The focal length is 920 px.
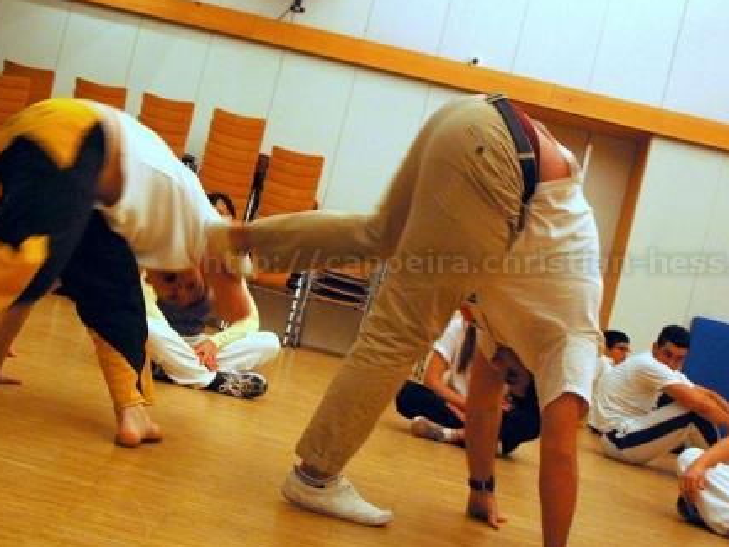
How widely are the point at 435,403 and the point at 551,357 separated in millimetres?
1868

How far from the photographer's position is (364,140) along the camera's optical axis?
788 cm

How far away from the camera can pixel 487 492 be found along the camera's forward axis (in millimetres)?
2526

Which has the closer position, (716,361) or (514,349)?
(514,349)

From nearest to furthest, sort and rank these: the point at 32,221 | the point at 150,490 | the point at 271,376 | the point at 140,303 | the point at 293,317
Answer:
the point at 32,221 < the point at 150,490 < the point at 140,303 < the point at 271,376 < the point at 293,317

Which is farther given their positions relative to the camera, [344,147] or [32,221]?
[344,147]

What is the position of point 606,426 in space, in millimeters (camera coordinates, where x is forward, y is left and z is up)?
(4971, -1279, -811)

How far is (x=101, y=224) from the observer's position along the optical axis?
7.67 ft

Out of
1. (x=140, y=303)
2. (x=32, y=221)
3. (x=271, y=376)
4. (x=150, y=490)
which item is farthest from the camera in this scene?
(x=271, y=376)

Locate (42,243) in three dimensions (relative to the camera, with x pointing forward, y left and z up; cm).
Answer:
(164, 59, 6)

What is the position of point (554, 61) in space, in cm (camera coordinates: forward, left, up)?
(783, -159, 178)

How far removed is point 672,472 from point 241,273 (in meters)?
3.61

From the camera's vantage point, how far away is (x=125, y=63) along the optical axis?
8015 millimetres

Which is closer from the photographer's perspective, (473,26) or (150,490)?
(150,490)

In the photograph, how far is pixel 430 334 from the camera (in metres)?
2.08

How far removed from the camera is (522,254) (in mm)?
2124

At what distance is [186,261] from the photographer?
87.0 inches

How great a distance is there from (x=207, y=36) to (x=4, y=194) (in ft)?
21.6

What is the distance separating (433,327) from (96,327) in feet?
3.02

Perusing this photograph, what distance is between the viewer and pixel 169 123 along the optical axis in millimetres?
7144

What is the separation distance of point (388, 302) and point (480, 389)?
52 cm

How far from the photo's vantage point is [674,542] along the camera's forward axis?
2.92 metres

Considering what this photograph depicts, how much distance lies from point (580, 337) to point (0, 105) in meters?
5.56
